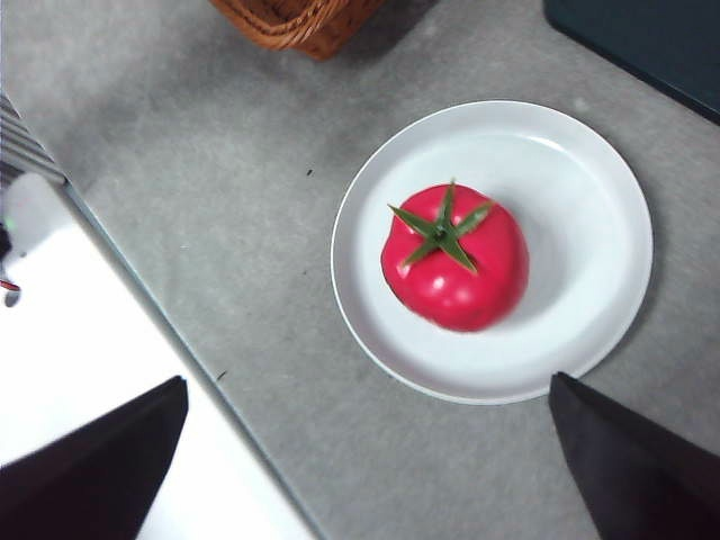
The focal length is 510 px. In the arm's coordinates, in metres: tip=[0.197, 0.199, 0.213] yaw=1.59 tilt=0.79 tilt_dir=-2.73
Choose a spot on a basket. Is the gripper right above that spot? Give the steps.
Basket: pixel (316, 27)
Where the gripper would land: (486, 426)
Offset right in the image ≈ -0.082 m
Offset up in the image ≈ 0.248 m
Image right, in the arm's axes = (cos(yaw), sin(yaw)) = (cos(1.59), sin(1.59)) = (-0.019, 1.000)
Image up, in the arm's axes = (-sin(yaw), cos(yaw)) = (-1.000, -0.019)
Move = offset right × image right + offset up × image up = -0.082 × (-0.019, 1.000) + 0.248 × (-1.000, -0.019) = (-0.246, -0.087) m
Goal = tip + move = (0.197, 0.199) + (-0.246, -0.087) = (-0.049, 0.112) m
Distance to move = √((-0.246)² + (-0.087)²) = 0.261 m
Lined up (within 0.02 m)? 0.261 ≥ 0.02, so no
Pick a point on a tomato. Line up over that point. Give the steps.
Tomato: pixel (453, 259)
Where the gripper would land: (486, 426)
Offset right in the image ≈ -0.001 m
Offset up in the image ≈ 0.077 m
Image right, in the arm's axes = (cos(yaw), sin(yaw)) = (cos(1.59), sin(1.59)) = (-0.019, 1.000)
Image up, in the arm's axes = (-sin(yaw), cos(yaw)) = (-1.000, -0.019)
Move = offset right × image right + offset up × image up = -0.001 × (-0.019, 1.000) + 0.077 × (-1.000, -0.019) = (-0.077, -0.002) m
Goal = tip + move = (0.197, 0.199) + (-0.077, -0.002) = (0.120, 0.197) m
Distance to move = √((-0.077)² + (-0.002)²) = 0.077 m
Lined up before the move (within 0.02 m)? 0.077 ≥ 0.02, so no
